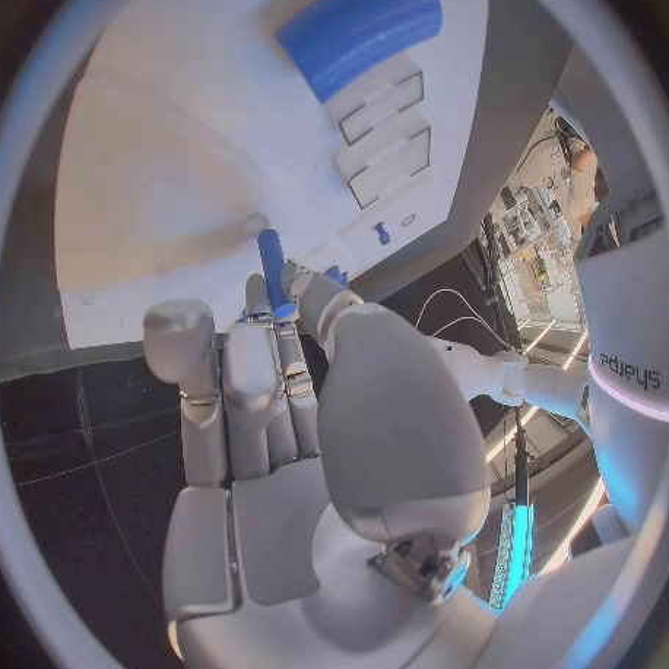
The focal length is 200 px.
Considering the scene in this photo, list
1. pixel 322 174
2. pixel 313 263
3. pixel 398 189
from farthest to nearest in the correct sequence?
pixel 313 263 > pixel 398 189 > pixel 322 174

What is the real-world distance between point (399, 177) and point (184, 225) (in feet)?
0.53

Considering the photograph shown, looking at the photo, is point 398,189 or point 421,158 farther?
point 398,189

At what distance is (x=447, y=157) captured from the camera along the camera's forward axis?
0.15 meters

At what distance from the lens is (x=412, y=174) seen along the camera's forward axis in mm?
134

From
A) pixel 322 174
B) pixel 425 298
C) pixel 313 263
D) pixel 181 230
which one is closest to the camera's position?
pixel 181 230

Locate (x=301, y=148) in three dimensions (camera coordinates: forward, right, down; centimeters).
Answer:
(10.2, -2.0, -9.3)

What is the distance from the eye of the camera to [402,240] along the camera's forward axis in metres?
0.30

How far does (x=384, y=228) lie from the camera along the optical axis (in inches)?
9.15

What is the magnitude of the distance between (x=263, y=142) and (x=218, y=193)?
0.04 meters

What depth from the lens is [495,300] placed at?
61.0 cm

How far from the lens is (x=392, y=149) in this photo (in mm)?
108

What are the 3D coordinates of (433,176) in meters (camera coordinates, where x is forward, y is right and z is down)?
(0.174, 0.108, -0.139)

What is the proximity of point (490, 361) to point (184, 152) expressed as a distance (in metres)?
0.57

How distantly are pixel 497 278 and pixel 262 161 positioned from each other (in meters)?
0.82

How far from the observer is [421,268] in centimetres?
55.0

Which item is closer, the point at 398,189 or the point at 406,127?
the point at 406,127

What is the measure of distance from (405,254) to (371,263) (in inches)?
3.80

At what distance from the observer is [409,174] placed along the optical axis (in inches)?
5.24

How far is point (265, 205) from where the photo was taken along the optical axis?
0.13m

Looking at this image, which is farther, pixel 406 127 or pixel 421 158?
pixel 421 158

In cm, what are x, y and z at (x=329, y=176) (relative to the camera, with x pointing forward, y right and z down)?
(13.2, -0.4, -9.7)

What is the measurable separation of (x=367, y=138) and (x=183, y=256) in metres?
0.15
